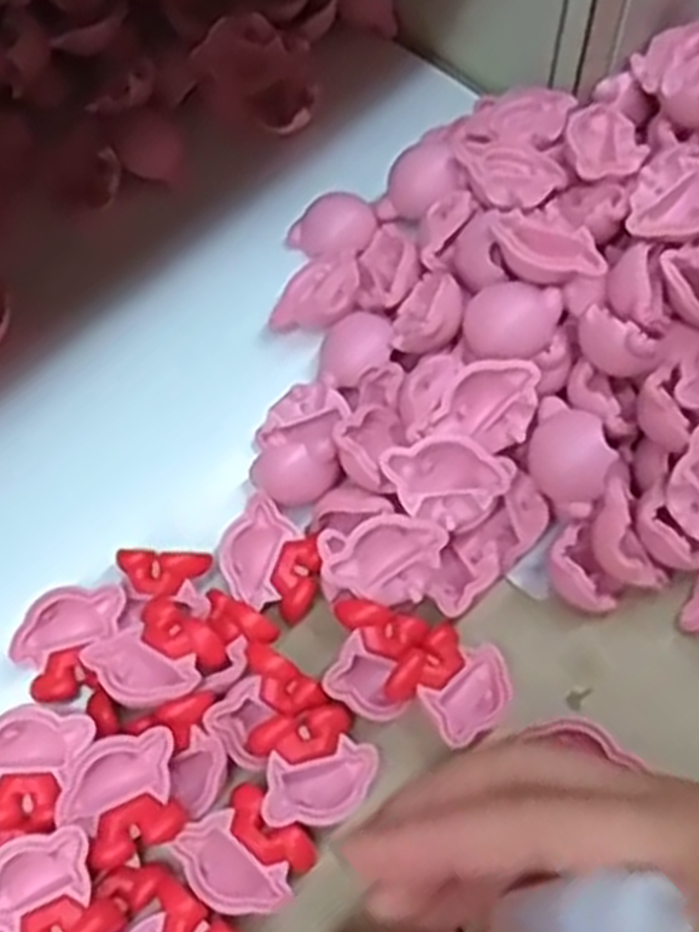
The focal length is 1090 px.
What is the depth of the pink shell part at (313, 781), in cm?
32.5
